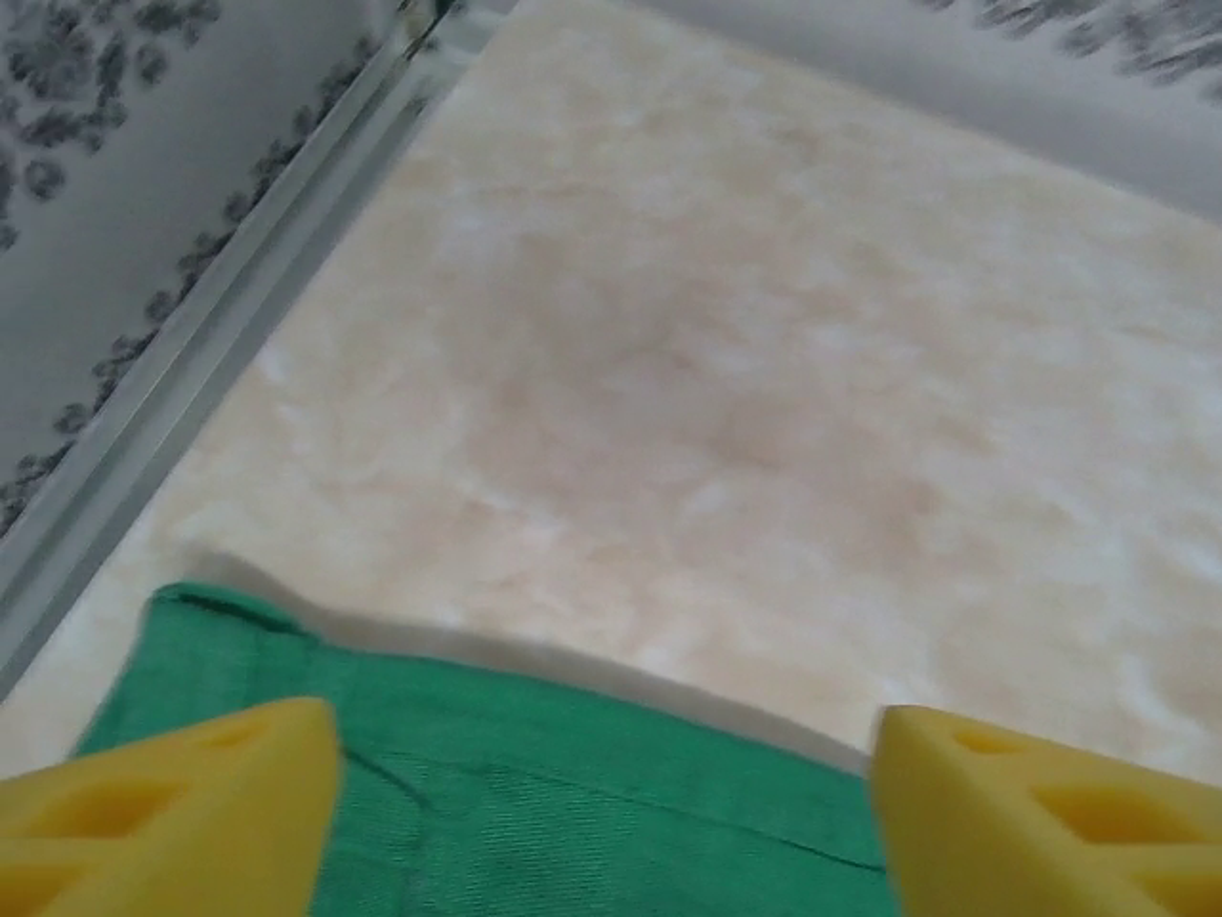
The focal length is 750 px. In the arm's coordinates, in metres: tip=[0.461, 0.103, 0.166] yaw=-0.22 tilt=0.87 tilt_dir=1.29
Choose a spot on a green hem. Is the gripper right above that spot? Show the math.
Green hem: at (571, 784)
Spot straight below the gripper: (564, 772)
Error right in the picture: about 0.002 m
Error up in the picture: about -0.003 m
Picture right, in the arm's axes = (cos(yaw), sin(yaw)) = (cos(-0.22), sin(-0.22)) = (0.976, -0.218)
Picture up, in the arm's axes = (-sin(yaw), cos(yaw)) = (0.218, 0.976)
Move = error right * picture right + error up * picture up = 0.002 * (0.976, -0.218) + (-0.003) * (0.218, 0.976) = (0.001, -0.003) m
Goal = tip + move = (0.461, 0.103) + (0.001, -0.003) = (0.462, 0.100) m
Distance to move = sqrt(0.001^2 + (-0.003)^2) = 0.003 m
Lined up (within 0.02 m)? 0.003 < 0.02, so yes
